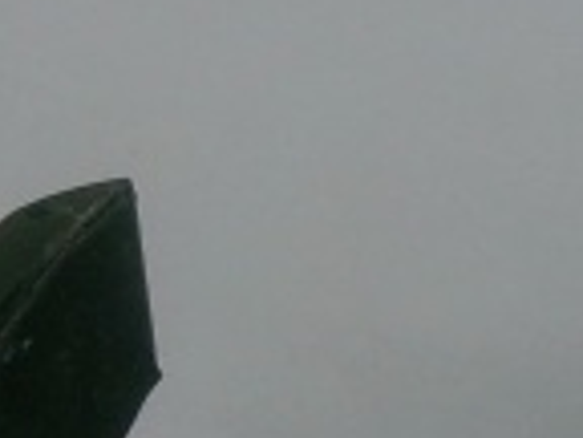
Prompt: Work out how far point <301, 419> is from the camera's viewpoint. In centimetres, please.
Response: Looks like 17.2 centimetres.

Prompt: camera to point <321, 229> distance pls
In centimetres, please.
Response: It's about 21.4 centimetres away.

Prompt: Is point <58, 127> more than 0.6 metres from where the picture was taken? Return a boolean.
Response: false

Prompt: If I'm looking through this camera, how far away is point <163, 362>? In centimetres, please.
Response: Around 18.8 centimetres.

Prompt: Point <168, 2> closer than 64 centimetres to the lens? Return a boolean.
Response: true

